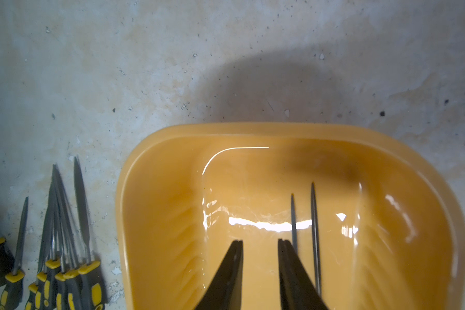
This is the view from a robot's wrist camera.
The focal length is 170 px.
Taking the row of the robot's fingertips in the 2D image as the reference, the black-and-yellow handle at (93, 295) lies below it.
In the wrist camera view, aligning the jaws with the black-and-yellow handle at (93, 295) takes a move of 186 millimeters to the left and 138 millimeters down.
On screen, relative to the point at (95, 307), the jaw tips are higher.
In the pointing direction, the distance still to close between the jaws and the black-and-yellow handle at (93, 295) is 45 millimeters.
